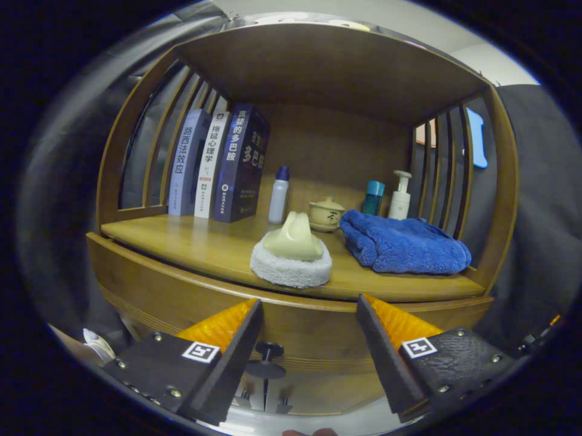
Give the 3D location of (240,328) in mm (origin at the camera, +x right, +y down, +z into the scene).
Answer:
(-31, 72, 95)

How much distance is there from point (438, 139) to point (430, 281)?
0.350 meters

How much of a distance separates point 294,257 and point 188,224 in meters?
0.220

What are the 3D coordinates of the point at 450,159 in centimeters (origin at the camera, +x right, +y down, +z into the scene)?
(29.7, -13.4, 27.2)

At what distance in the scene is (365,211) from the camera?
1.380ft

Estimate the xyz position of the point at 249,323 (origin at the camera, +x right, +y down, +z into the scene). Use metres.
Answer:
(-0.027, 0.073, 0.104)

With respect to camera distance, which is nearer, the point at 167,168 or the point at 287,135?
the point at 167,168

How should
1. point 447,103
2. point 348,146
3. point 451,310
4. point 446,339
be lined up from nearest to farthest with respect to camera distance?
point 446,339 → point 451,310 → point 447,103 → point 348,146

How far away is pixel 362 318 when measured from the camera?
116 mm

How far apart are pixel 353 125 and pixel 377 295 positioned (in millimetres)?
487

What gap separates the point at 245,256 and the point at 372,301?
138 mm

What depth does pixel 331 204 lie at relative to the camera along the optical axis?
0.399 meters

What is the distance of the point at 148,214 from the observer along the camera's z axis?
29.4 centimetres

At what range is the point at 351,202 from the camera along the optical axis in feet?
1.606

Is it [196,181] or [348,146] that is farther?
[348,146]

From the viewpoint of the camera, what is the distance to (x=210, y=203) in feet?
1.188

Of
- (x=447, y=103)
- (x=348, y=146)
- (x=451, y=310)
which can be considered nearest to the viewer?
(x=451, y=310)

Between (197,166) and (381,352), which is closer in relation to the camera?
(381,352)

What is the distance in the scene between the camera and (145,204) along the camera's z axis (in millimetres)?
284

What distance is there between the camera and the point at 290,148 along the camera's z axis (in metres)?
0.487

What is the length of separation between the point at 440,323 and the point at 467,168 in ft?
0.926

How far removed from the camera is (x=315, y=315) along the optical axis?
13.4cm

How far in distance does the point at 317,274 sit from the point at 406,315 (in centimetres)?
8.1
